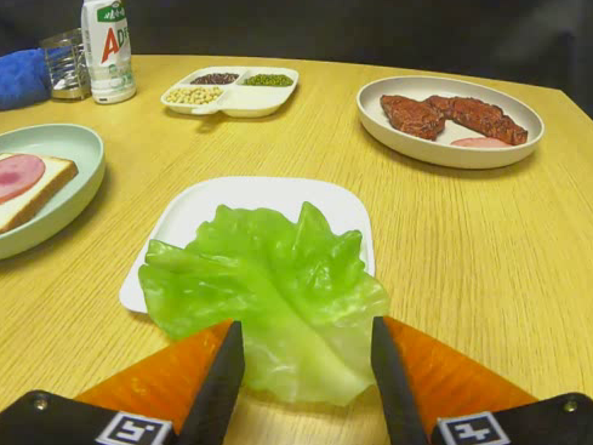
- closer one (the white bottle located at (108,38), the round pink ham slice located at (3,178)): the round pink ham slice
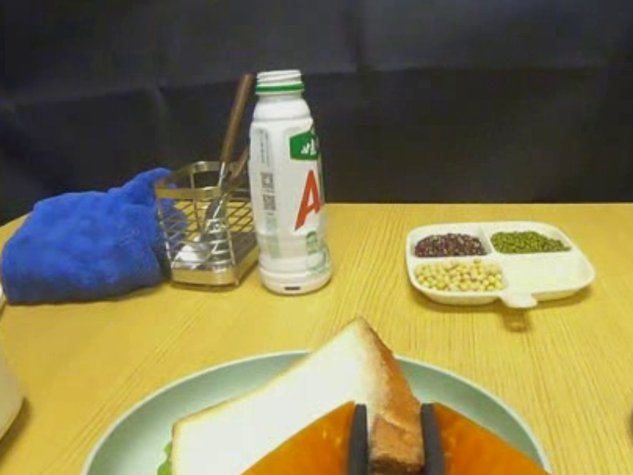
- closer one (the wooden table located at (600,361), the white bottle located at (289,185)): the wooden table
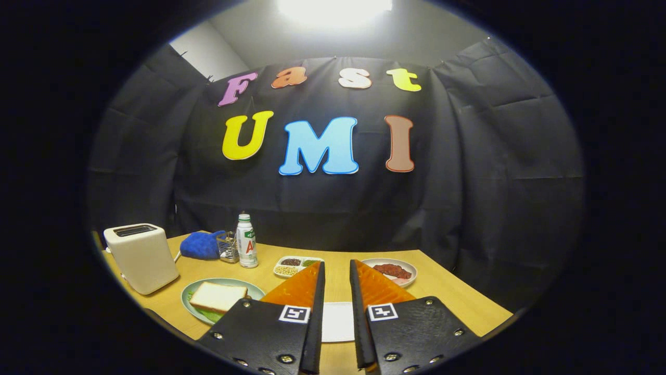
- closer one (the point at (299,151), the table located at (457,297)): the table located at (457,297)
